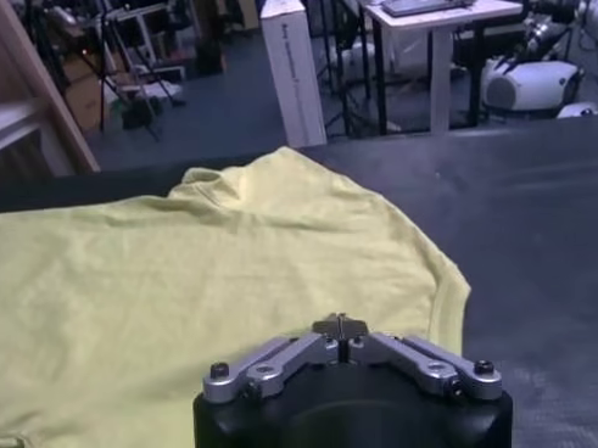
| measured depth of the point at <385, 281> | 29.2 cm |
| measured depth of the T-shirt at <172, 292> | 32.4 cm |
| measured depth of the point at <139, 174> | 53.8 cm |
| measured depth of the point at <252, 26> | 664.4 cm |
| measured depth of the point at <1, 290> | 37.1 cm |
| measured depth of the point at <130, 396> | 24.4 cm |
